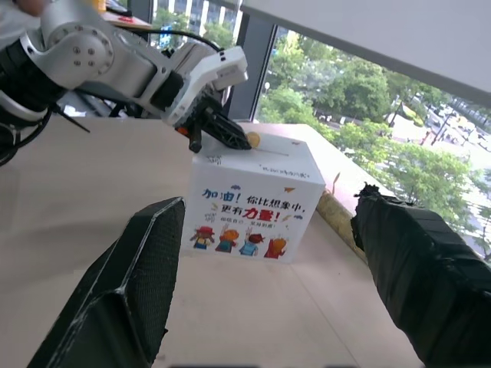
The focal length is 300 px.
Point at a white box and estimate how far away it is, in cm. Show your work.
Location: (251, 201)
Edges: (189, 187), (316, 204)
Span in the image = sqrt((316 - 189)^2 + (204 - 187)^2) = 128 px
Physical span ≈ 16.5 cm
Depth = focal length * physical span / span in the image = 300 * 16.5 / 128 = 38.7 cm
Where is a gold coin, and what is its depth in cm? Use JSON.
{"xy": [253, 137], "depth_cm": 43.0}
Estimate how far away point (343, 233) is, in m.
0.51
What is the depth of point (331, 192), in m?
0.57
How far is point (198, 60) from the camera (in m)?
0.37
